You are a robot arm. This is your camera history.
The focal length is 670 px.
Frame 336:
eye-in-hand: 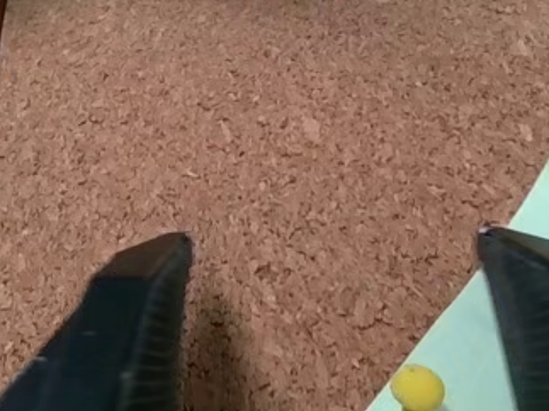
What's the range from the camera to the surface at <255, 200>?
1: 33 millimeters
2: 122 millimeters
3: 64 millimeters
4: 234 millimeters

2: 122 millimeters

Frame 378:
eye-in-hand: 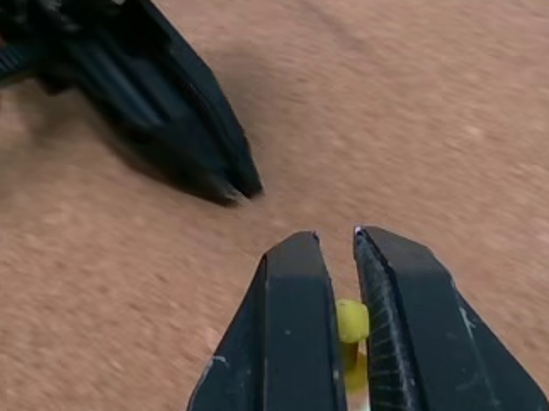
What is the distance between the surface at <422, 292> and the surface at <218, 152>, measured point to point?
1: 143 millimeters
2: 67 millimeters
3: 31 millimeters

1: 143 millimeters

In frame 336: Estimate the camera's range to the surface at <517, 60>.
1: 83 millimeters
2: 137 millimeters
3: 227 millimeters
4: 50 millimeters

2: 137 millimeters

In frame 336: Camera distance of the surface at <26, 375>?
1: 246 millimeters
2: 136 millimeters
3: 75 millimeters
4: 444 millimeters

3: 75 millimeters

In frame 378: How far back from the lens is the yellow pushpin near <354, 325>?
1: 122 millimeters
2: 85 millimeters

2: 85 millimeters

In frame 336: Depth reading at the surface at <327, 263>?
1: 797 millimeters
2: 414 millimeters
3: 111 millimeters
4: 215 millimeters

3: 111 millimeters

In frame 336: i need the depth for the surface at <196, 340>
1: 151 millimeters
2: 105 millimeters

2: 105 millimeters

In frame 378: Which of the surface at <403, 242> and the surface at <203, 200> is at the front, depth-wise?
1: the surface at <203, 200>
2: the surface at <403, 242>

2: the surface at <403, 242>

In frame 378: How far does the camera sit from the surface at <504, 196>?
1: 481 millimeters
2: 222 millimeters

2: 222 millimeters

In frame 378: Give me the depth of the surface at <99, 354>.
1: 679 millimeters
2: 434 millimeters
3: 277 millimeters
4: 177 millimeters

4: 177 millimeters

